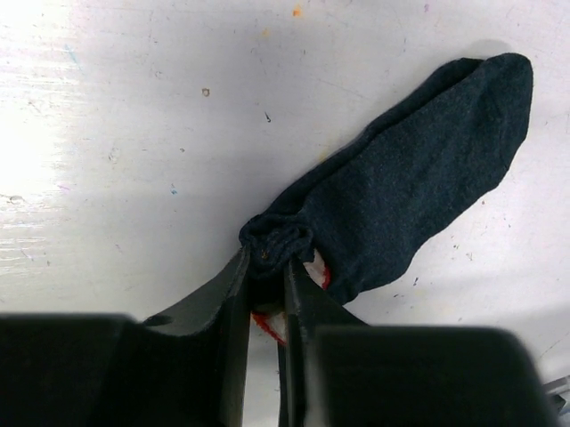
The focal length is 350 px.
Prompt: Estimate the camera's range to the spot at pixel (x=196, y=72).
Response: 121mm.

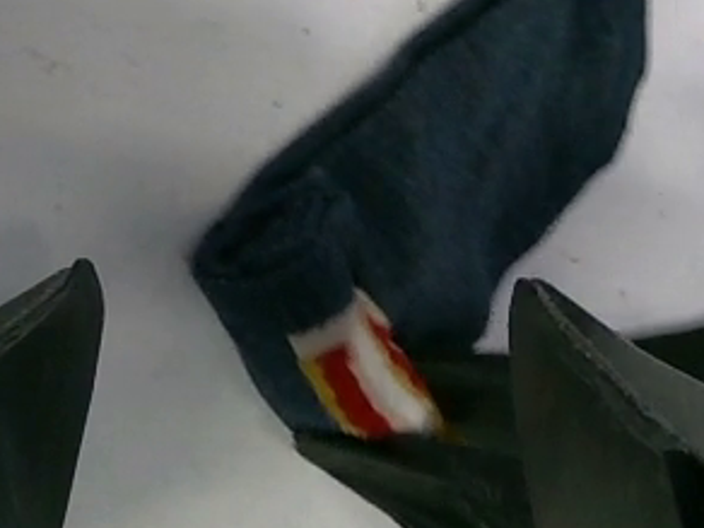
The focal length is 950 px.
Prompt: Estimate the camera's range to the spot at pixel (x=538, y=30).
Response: 248mm.

